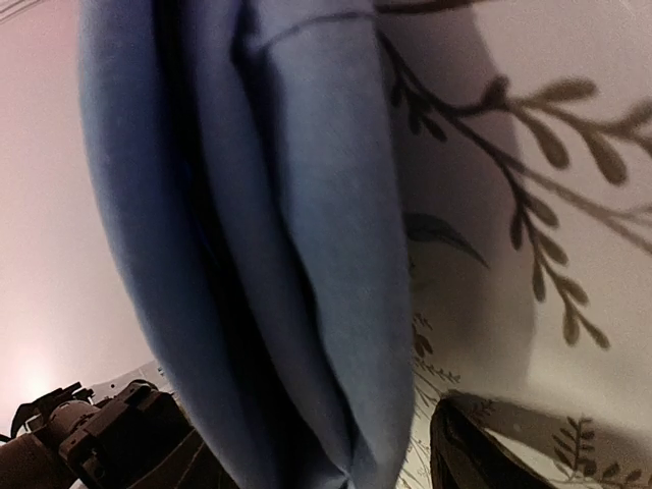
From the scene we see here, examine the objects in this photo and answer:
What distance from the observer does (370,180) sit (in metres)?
0.051

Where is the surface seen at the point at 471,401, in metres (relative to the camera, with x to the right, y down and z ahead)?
(0.037, 0.041, 0.078)

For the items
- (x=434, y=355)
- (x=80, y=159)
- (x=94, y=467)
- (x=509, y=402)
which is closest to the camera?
(x=509, y=402)

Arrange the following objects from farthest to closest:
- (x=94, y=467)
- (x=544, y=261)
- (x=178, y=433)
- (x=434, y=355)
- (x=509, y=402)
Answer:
1. (x=178, y=433)
2. (x=94, y=467)
3. (x=434, y=355)
4. (x=509, y=402)
5. (x=544, y=261)

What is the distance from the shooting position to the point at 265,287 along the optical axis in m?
0.062

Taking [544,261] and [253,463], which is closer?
[544,261]

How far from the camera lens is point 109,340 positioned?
0.704m

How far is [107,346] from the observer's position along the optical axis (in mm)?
703

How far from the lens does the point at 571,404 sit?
0.046 m

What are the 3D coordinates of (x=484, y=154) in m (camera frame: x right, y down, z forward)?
(0.022, -0.013, 0.045)

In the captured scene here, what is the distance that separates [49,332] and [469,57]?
922mm

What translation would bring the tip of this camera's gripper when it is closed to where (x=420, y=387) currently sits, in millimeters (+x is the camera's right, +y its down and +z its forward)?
(29, -5, 10)

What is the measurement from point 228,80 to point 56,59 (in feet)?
2.548

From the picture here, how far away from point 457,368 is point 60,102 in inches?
31.32

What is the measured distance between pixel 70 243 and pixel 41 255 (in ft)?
0.259

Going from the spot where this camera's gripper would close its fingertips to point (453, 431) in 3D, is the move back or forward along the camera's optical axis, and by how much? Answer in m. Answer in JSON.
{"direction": "back", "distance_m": 0.017}

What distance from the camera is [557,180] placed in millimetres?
36

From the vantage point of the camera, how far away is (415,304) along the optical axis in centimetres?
8.4

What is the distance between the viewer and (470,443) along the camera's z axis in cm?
6.7

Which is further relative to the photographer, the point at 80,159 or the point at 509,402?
the point at 80,159

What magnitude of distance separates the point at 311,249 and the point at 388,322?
0.72 inches

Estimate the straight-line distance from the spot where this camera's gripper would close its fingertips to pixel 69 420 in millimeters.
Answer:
204

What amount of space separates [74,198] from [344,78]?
0.767 metres

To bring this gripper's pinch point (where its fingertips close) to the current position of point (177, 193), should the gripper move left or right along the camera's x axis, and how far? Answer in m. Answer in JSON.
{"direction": "left", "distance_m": 0.028}

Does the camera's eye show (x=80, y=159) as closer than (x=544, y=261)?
No

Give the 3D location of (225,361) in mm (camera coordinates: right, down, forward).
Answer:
(-20, 23, 63)

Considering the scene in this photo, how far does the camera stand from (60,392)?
22.4 centimetres
